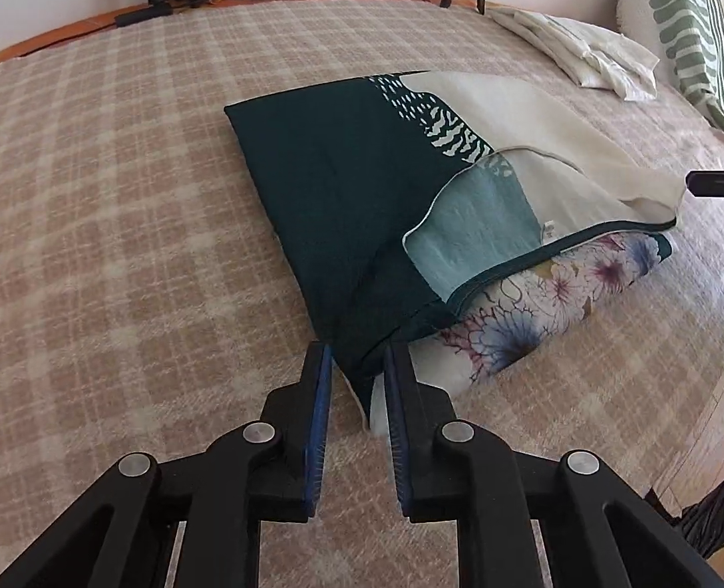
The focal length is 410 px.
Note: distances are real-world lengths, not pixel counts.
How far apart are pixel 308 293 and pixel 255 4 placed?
0.386 m

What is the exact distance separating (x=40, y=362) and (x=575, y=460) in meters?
0.198

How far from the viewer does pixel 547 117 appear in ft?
0.992

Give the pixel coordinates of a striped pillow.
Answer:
[679,0]

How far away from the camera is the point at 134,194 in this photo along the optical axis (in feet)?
0.649

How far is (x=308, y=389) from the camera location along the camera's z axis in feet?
0.303

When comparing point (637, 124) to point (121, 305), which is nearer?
point (121, 305)

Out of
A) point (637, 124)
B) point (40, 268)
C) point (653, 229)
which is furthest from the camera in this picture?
point (637, 124)

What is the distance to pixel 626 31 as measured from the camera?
2.145ft

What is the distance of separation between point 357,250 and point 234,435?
0.123 metres

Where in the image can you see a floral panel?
(554,294)

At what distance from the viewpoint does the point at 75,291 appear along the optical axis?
161mm

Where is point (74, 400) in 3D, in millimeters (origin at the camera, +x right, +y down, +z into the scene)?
(-120, 48, 138)

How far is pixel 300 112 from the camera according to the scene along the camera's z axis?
0.233 metres

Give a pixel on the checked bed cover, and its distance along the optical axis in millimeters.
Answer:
(100, 206), 189 millimeters

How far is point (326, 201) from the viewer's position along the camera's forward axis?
0.199 metres

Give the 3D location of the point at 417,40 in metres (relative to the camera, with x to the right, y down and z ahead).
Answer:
(0.060, -0.263, 0.367)

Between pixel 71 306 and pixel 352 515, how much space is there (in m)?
0.153

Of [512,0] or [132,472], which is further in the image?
[512,0]

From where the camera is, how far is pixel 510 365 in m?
0.182
